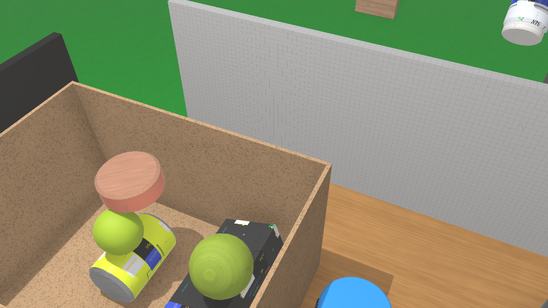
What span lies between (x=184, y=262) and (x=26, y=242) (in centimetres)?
23.1

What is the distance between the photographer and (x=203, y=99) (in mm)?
1041

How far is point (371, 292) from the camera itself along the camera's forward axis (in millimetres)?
511

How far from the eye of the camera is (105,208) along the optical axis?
764mm

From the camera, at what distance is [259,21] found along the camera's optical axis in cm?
84.2

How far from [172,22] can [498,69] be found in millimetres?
2259

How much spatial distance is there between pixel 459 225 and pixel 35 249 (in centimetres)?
78.9

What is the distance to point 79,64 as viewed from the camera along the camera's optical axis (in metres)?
2.650

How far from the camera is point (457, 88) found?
0.746m

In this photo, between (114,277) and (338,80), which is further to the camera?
(338,80)

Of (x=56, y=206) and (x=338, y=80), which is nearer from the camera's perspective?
(x=56, y=206)

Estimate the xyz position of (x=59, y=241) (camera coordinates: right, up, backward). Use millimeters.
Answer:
(-340, -138, -717)

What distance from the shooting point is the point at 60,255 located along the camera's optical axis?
698mm

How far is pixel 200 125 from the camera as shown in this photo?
58.7cm

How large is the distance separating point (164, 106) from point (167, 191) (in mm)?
1710

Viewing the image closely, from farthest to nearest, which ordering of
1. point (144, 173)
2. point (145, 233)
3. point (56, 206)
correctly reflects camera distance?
point (56, 206)
point (145, 233)
point (144, 173)

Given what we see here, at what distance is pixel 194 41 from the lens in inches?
36.97

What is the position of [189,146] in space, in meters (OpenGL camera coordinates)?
(-0.117, 0.010, -0.628)

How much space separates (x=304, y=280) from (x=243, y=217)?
13.9cm

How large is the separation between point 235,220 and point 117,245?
16.6 centimetres

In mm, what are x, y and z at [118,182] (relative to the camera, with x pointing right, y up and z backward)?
(-198, -36, -574)

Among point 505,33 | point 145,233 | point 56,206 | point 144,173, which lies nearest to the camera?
point 144,173
